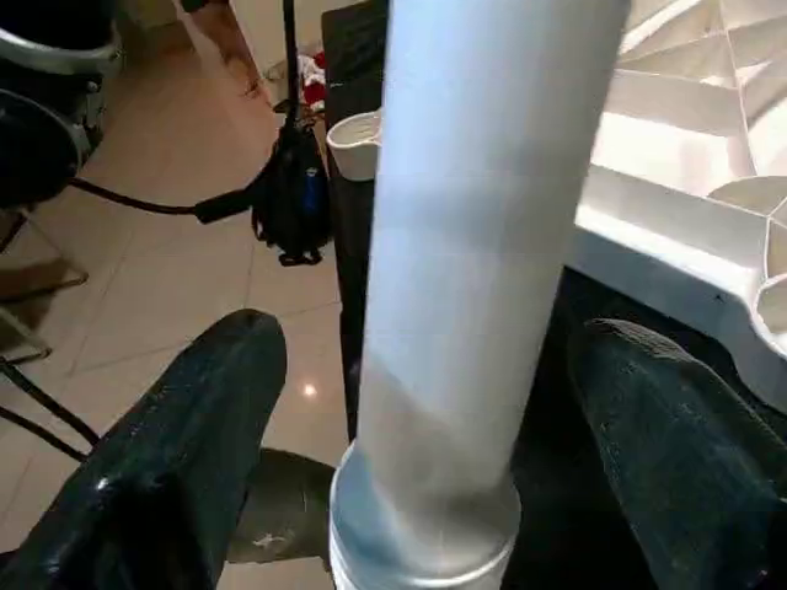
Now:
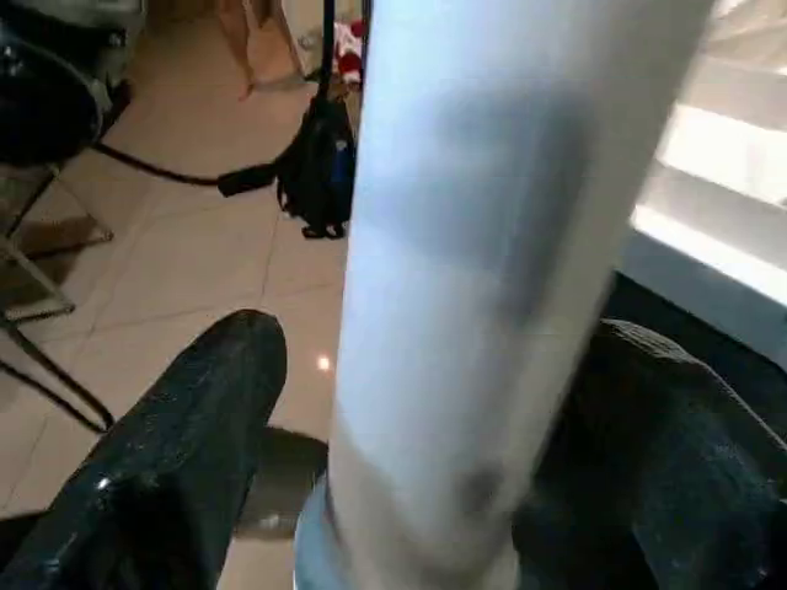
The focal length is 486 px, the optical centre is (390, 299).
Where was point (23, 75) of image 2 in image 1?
[8, 122]
